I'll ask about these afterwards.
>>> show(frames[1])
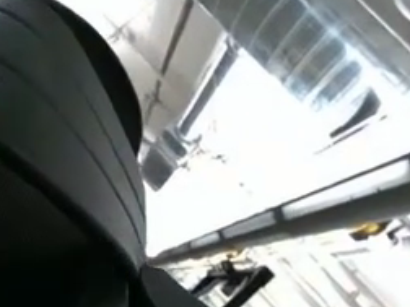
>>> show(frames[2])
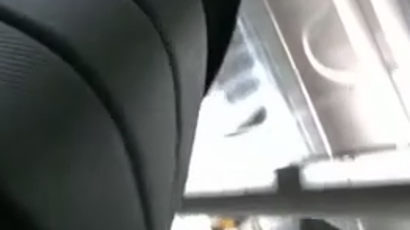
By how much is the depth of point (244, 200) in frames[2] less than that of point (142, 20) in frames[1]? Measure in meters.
2.08 meters

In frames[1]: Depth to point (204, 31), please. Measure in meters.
3.74 meters

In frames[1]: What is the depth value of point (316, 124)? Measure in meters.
2.75 meters

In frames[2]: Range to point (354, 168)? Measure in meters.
1.49 meters

